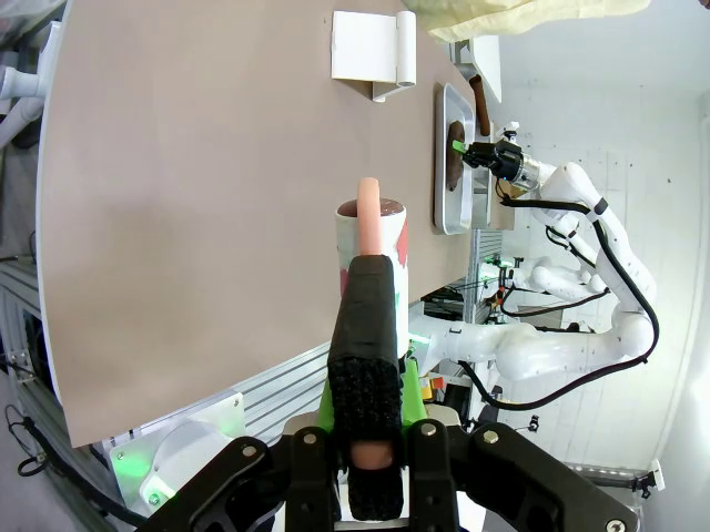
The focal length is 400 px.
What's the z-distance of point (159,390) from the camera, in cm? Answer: 30.4 cm
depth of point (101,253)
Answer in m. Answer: 0.246 m
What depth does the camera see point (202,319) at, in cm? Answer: 34.3 cm
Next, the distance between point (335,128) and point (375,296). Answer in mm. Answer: 432 mm
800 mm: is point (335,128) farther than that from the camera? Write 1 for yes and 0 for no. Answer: 0
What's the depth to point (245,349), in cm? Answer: 39.8 cm
